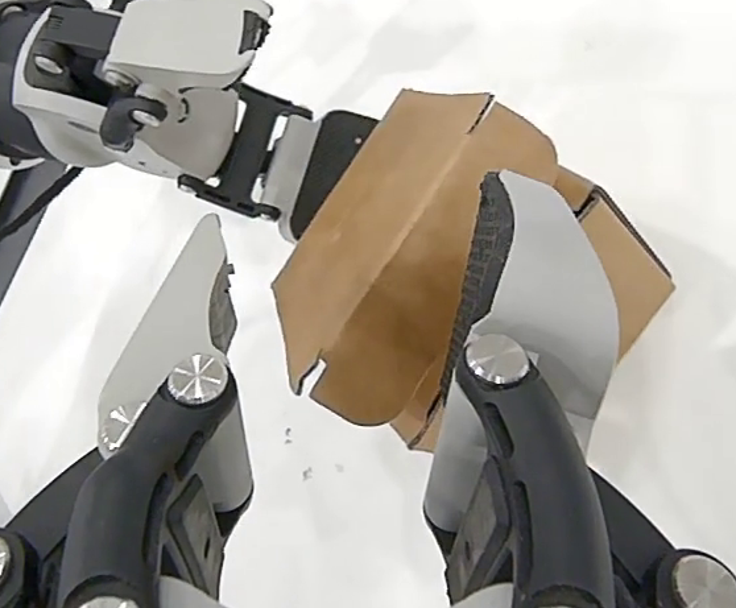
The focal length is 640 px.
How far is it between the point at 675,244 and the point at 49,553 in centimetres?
20.6

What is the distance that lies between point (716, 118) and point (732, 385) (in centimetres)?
9.4

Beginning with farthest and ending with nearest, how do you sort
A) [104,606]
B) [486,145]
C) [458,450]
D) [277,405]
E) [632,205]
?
[277,405]
[632,205]
[486,145]
[458,450]
[104,606]

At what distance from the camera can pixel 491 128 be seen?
0.144 meters

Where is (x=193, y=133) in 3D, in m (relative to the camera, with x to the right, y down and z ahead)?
(-0.066, -0.060, 0.222)

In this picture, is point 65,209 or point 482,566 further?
point 65,209

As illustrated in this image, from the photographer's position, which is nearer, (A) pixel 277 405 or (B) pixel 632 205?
(B) pixel 632 205

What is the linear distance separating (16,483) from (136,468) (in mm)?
433

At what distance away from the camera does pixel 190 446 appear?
0.276ft

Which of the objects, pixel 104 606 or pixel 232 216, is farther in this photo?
pixel 232 216

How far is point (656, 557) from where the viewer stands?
0.078m

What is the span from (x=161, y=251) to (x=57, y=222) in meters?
0.158

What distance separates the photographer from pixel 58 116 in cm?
19.6

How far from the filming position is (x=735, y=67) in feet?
0.709

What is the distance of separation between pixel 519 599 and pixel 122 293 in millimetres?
399

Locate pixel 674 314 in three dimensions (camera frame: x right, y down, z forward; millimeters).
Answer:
(100, 4, 214)

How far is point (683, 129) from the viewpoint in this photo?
0.224 m

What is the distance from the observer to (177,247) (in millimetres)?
396

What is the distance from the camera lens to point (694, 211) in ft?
0.711

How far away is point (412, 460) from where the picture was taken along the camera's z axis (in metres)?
0.264

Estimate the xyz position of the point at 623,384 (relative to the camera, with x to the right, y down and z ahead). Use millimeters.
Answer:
(84, 28, 220)

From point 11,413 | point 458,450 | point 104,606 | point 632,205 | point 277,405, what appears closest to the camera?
point 104,606

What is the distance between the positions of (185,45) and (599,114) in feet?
0.555
